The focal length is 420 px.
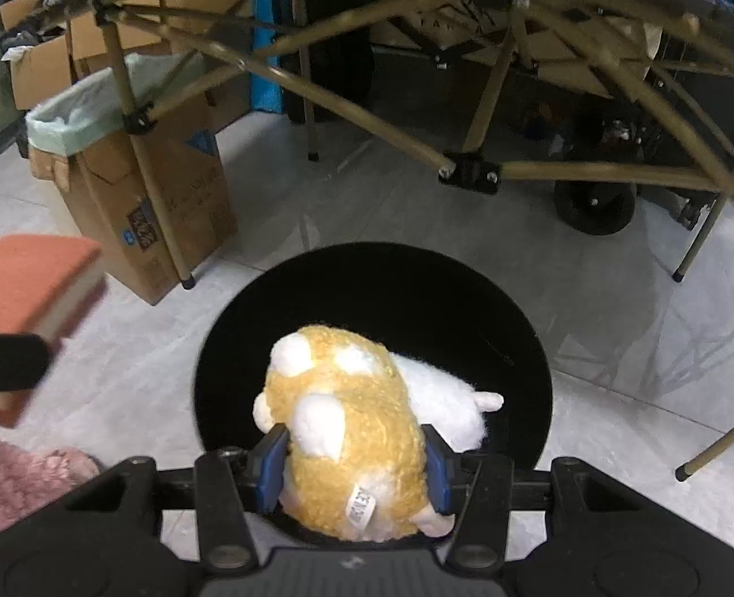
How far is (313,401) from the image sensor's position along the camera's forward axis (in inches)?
4.81

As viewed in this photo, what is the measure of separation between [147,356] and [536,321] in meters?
0.603

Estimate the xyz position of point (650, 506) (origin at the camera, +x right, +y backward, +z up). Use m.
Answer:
(0.055, -0.059, -0.038)

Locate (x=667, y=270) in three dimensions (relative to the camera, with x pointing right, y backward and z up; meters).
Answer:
(0.624, -0.708, 0.073)

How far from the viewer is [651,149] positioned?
0.604 m

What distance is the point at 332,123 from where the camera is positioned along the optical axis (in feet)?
3.414

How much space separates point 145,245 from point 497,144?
0.843 metres

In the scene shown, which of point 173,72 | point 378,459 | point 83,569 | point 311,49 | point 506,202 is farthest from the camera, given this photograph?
point 506,202

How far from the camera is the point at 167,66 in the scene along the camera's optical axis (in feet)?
1.537

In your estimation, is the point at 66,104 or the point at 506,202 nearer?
the point at 66,104

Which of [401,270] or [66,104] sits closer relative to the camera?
[401,270]

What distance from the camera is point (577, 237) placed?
75.7 centimetres

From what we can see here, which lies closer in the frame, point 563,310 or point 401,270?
point 401,270

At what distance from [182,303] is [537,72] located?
0.686 meters

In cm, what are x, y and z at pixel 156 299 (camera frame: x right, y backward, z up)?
(-35.0, -63.8, 0.3)

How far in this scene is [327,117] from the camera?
1.048m

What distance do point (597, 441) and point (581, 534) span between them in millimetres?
534

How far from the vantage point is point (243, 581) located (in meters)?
0.046

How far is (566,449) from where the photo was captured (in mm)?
479

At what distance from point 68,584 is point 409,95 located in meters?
1.324

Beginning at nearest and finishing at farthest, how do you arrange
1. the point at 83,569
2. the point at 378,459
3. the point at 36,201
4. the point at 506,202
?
the point at 83,569
the point at 378,459
the point at 506,202
the point at 36,201

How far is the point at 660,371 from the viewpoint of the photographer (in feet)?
1.816

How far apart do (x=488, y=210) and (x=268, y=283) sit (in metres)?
0.615
